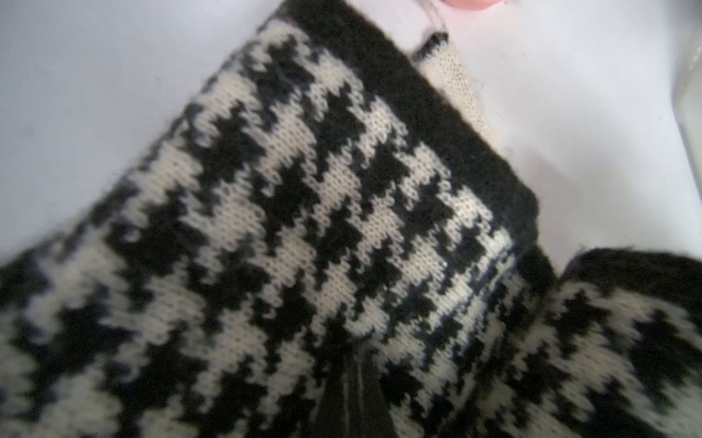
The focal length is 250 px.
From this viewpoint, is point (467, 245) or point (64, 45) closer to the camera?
point (64, 45)

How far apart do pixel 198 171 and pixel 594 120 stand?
214 mm

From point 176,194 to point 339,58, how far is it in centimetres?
6.3

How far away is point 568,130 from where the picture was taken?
141mm

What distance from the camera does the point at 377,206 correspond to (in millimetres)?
86

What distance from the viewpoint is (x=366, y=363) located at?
8.0cm

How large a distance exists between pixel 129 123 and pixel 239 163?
29 mm

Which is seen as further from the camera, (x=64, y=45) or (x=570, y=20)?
(x=570, y=20)

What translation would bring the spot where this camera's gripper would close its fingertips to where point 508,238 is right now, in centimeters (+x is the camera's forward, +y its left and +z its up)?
(0.4, -6.4, 4.1)

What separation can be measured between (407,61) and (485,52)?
5.2 centimetres

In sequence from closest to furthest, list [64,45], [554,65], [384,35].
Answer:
[64,45] → [384,35] → [554,65]

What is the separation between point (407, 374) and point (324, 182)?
0.233ft

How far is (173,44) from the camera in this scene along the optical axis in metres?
0.07

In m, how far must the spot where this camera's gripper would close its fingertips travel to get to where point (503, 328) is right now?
0.07

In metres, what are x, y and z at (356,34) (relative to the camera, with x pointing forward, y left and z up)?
(0.083, -0.002, 0.057)

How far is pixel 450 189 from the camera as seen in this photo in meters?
0.09

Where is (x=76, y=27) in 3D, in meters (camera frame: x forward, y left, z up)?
(0.062, 0.069, 0.044)

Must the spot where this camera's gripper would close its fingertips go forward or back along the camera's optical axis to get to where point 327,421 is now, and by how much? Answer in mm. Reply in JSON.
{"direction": "back", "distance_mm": 35}

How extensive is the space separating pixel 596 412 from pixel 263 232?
11.4 cm

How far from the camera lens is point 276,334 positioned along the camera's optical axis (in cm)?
7.8

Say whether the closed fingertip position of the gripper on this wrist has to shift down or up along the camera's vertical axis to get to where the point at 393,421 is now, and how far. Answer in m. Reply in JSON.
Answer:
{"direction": "down", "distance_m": 0.019}

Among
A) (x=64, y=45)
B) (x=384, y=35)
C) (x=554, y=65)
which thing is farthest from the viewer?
(x=554, y=65)

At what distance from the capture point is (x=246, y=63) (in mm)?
74

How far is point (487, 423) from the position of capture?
0.301ft

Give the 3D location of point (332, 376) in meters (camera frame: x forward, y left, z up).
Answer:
(0.074, 0.005, -0.046)

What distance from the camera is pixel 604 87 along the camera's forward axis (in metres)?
0.15
